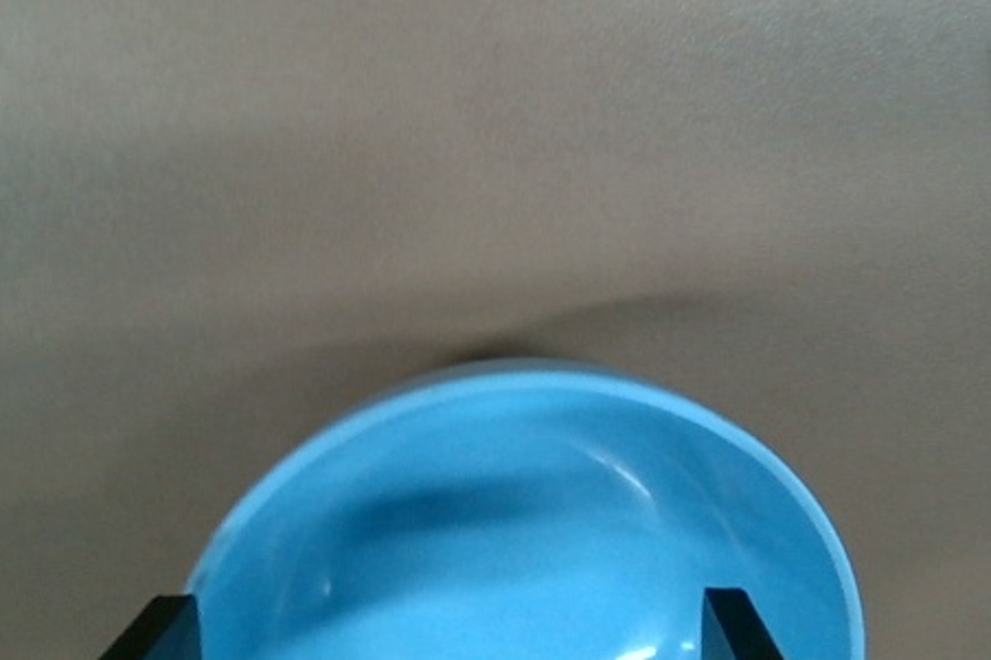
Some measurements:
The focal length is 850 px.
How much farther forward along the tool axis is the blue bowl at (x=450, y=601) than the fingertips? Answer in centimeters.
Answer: 3.6 centimeters
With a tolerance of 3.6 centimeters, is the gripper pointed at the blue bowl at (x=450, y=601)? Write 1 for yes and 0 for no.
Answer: 1
